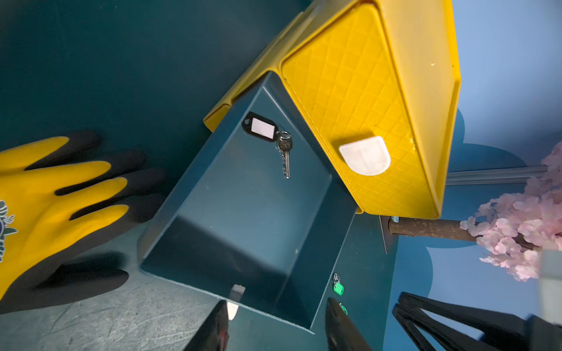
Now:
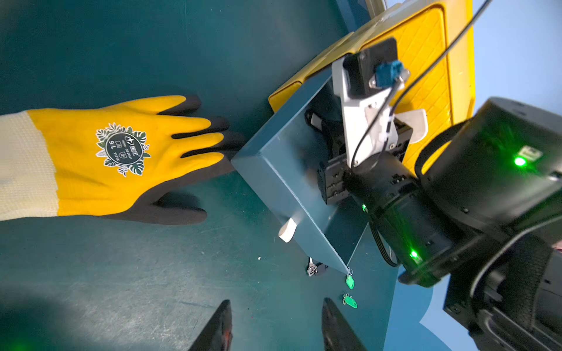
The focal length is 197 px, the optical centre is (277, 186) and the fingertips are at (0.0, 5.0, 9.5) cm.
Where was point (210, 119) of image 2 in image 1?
[109, 160]
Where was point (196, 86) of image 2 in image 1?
[94, 114]
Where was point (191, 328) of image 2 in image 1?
out of view
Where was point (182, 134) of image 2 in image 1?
[69, 188]
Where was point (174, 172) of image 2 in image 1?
[55, 245]
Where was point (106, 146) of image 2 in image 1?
out of view
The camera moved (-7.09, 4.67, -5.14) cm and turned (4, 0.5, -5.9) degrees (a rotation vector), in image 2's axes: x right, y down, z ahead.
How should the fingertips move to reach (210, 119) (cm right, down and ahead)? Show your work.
Same point in image 1: (109, 160)
Lens distortion: small
Corrected for the turn = (109, 160) rotated by (-4, -0.5, 5.9) degrees = (111, 157)
Shift in x = 111 − 210 = -99 px
Pixels from centre = 111 − 277 = -166 px
Depth = (focal length × move right − pixels from centre × move ahead) ÷ shift = (197 × (-7.09) − (-166) × (-5.14)) ÷ (-99) = (-1396.73 − 853.24) ÷ (-99) = -2249.97 ÷ (-99) = 22.7 cm
Right of the camera ≈ -7.8 cm
Down from the camera ≈ -7.2 cm
From the fingertips = (right, down, depth) − fingertips = (-7.8, -7.2, 22.7) − (0.0, 5.0, 9.5) = (-7.8, -12.2, 13.2) cm
Would closing now pinch that exact spot? no
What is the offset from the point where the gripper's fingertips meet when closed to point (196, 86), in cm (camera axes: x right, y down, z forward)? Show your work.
Same point in image 1: (94, 114)
Lens distortion: small
Corrected for the turn = (94, 114) rotated by (-4, -0.5, 5.9) degrees = (103, 111)
Shift in x = 103 − 196 = -93 px
Pixels from centre = 103 − 277 = -174 px
Depth = (focal length × move right − pixels from centre × move ahead) ÷ shift = (197 × (-7.09) − (-174) × (-5.14)) ÷ (-93) = (-1396.73 − 894.36) ÷ (-93) = -2291.09 ÷ (-93) = 24.6 cm
Right of the camera ≈ -10.1 cm
Down from the camera ≈ -11.8 cm
From the fingertips = (right, down, depth) − fingertips = (-10.1, -11.8, 24.6) − (0.0, 5.0, 9.5) = (-10.1, -16.8, 15.1) cm
Would closing now pinch that exact spot? no
